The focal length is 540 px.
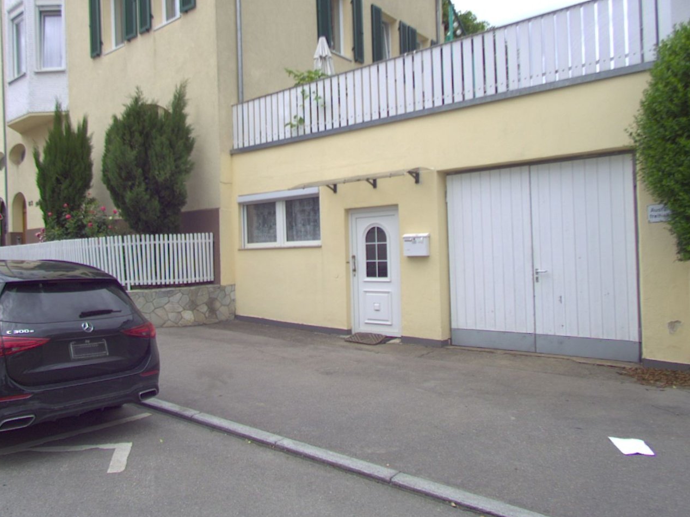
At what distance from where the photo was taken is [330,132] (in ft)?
29.0

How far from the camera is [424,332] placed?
809 cm

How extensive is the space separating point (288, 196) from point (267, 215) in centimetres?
166

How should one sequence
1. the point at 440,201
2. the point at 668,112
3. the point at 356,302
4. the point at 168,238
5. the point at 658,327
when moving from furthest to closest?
the point at 168,238
the point at 356,302
the point at 440,201
the point at 658,327
the point at 668,112

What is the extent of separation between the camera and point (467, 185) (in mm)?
7857

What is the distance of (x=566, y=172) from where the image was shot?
7152 millimetres

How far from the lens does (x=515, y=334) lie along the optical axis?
24.7 ft

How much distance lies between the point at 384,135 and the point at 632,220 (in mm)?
3410

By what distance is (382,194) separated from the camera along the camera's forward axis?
8383 millimetres

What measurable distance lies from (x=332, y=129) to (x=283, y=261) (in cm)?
239

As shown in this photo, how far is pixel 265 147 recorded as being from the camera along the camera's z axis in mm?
9759

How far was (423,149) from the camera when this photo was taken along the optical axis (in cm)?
798

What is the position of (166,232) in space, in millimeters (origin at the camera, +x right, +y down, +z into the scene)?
(-3245, -459, 9569)

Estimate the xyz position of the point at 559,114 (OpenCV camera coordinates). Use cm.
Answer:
(257, -171, 696)

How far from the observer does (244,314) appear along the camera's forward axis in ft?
33.2

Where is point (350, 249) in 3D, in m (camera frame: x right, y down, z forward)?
(0.07, -0.14, 8.87)

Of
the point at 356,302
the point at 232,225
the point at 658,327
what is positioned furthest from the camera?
the point at 232,225

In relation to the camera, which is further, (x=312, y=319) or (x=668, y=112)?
(x=312, y=319)

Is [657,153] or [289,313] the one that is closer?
[657,153]

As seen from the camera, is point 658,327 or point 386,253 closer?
point 658,327

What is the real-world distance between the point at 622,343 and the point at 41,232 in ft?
37.6

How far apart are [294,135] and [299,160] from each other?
1.57 ft

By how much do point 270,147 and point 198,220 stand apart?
205 centimetres
